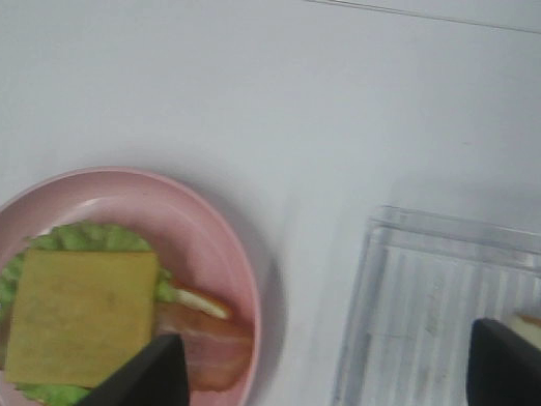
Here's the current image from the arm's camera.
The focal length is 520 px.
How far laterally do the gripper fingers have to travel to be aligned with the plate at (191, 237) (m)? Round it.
Roughly 0.08 m to the left for the plate at (191, 237).
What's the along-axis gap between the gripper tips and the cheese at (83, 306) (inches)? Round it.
Looks like 7 in.
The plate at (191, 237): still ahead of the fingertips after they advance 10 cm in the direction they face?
yes
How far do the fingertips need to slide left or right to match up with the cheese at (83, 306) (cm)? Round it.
Close to 14 cm to the left.
